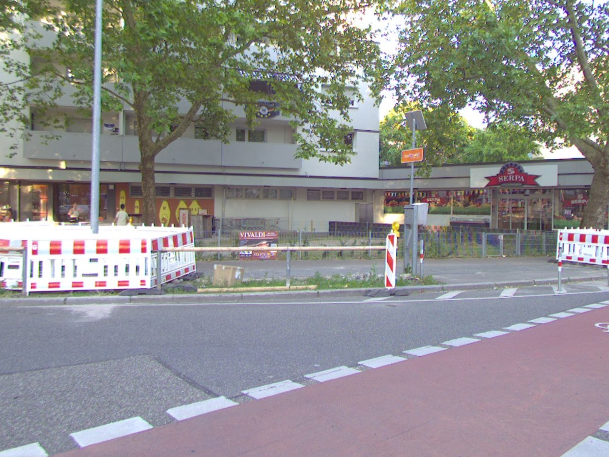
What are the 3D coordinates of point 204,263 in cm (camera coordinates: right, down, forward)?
(-280, 95, 1407)

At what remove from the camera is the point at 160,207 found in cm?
2824

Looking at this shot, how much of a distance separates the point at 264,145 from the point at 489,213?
44.0 feet

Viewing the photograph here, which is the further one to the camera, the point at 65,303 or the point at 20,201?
the point at 20,201

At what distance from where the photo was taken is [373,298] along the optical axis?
30.8ft

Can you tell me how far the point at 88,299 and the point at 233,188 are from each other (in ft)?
71.0

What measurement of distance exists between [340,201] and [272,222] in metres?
4.59

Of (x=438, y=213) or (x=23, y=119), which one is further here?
(x=438, y=213)

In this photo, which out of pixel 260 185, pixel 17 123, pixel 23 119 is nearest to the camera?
pixel 23 119

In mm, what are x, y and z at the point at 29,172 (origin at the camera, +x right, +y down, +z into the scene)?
(-13547, -2638, 24431)

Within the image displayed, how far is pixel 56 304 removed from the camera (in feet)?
26.9

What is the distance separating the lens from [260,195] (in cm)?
3036

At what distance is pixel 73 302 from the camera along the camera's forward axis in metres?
8.53

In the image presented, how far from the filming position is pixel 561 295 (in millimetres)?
10005

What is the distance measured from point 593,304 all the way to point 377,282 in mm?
3932

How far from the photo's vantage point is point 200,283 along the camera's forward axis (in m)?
10.1

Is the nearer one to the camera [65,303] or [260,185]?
[65,303]

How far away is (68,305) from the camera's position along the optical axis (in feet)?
26.8

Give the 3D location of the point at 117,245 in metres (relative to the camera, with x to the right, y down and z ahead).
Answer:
(-3.42, 0.30, 9.18)

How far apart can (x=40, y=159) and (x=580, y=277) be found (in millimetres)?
25178

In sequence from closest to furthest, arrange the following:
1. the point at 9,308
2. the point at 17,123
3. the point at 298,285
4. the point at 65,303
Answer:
1. the point at 9,308
2. the point at 65,303
3. the point at 298,285
4. the point at 17,123

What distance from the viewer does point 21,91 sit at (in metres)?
25.8

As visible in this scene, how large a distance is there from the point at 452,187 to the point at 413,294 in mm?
21646
